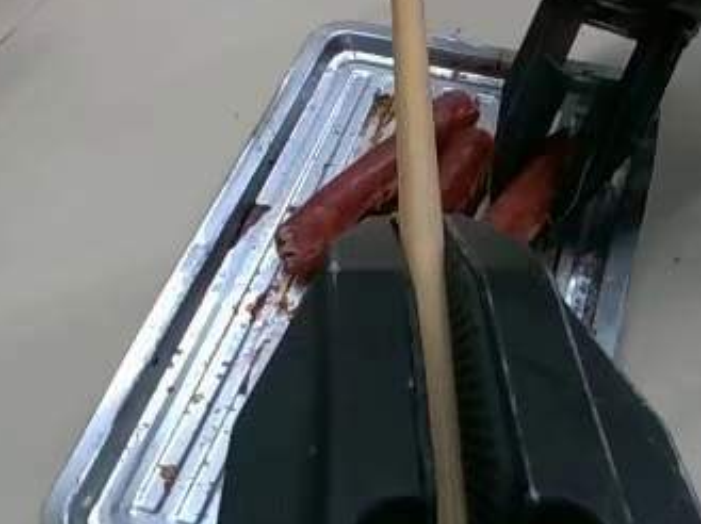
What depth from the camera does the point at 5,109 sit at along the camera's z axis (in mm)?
337

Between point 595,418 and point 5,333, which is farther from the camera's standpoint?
point 5,333

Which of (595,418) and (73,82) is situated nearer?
(595,418)

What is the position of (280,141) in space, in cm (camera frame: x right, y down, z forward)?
(-2.6, -4.4, 30.5)

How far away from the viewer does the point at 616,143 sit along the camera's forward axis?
0.831 ft

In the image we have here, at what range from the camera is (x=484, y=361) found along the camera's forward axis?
0.231ft

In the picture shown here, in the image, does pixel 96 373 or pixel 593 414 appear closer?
pixel 593 414

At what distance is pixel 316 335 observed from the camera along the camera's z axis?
75 millimetres

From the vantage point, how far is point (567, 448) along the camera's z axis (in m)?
0.063

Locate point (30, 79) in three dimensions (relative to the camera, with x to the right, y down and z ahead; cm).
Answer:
(-13.4, -7.7, 34.6)

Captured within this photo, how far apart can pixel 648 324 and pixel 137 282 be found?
0.161m

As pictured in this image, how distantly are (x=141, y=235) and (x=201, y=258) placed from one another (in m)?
0.028

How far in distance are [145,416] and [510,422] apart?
19.6cm

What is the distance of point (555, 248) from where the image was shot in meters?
0.264

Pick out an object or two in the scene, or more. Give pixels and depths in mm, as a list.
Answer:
- skewer [418,211]: 88 mm

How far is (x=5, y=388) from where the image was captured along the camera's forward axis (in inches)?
10.12

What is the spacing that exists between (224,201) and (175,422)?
8.1 centimetres

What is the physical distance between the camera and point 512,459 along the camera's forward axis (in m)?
0.063
